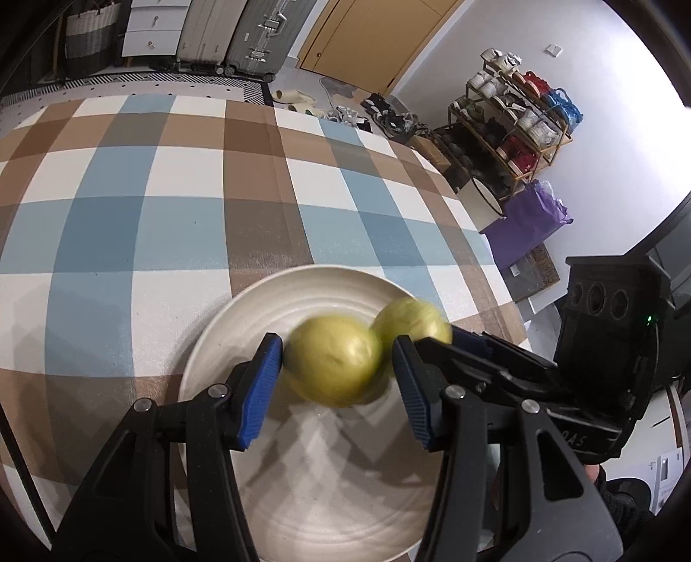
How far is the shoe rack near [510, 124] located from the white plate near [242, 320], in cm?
171.4 centimeters
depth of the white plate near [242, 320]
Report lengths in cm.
13.5 centimeters
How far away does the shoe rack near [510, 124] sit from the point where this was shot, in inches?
45.0 inches
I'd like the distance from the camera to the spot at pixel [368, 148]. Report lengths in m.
0.356 meters
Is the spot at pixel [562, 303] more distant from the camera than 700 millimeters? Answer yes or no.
Yes
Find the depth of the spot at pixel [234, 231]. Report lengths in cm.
18.5 centimeters
